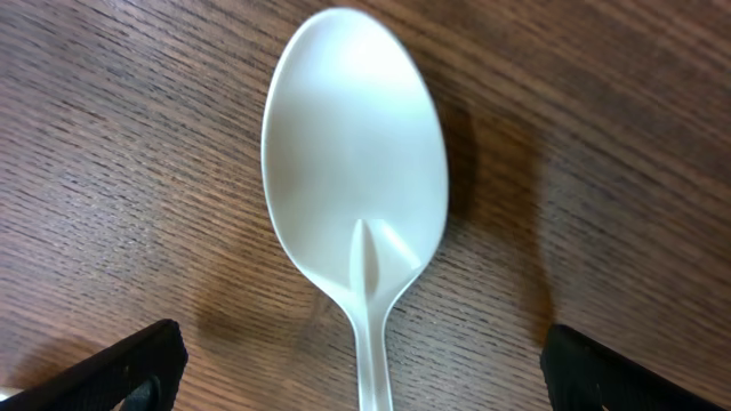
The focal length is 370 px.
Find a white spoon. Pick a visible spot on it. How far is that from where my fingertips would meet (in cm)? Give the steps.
Where the fingertips would meet: pixel (361, 340), depth: about 9.5 cm
White spoon: pixel (354, 159), depth: about 7.7 cm
Forward = object depth - fingertip depth = 7.7 - 9.5 = -1.8 cm
Right of the fingertips: about -0.1 cm
Down from the fingertips: about -4.4 cm
Straight-line distance = sqrt(forward^2 + right^2 + down^2) = sqrt((-1.8)^2 + (-0.1)^2 + (-4.4)^2) = 4.8 cm
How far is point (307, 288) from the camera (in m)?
0.10
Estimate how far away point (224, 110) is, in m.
0.08
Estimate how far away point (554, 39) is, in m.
0.07
